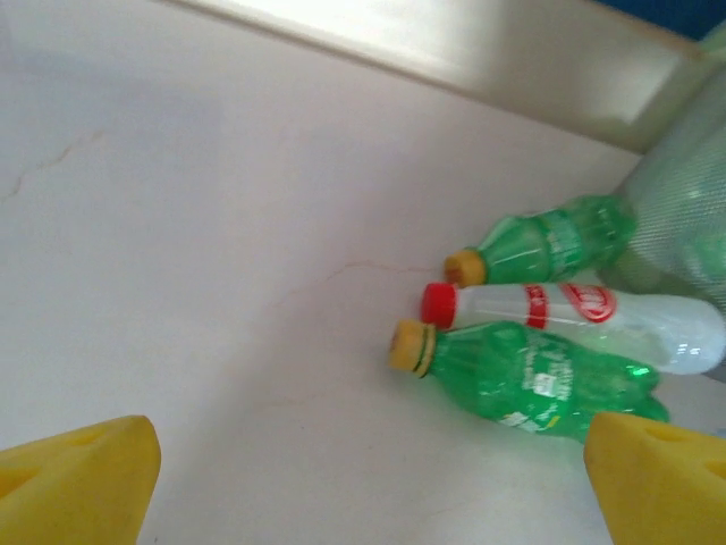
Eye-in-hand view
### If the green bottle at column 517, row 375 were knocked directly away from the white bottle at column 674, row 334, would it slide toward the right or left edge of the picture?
left

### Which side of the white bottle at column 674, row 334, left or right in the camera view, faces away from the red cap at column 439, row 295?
right

